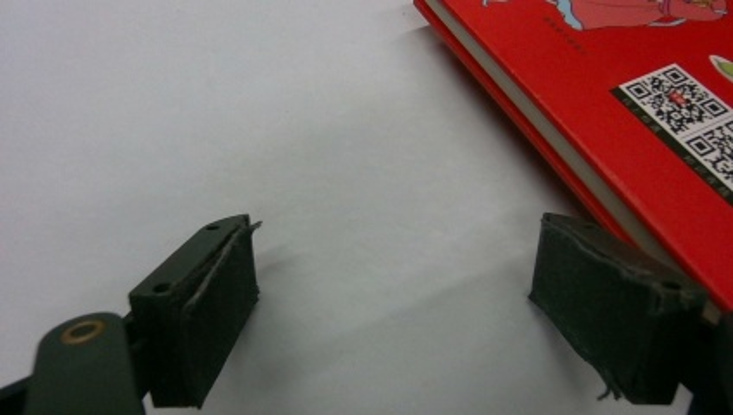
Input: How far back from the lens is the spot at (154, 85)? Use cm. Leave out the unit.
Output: 13.8
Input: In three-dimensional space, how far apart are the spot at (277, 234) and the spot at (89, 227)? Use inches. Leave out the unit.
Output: 2.3
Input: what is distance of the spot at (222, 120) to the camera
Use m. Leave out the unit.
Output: 0.132
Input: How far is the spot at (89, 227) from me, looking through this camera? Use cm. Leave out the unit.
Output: 11.3
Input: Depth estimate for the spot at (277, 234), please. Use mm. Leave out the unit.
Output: 113
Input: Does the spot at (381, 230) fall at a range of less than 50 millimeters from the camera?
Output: No
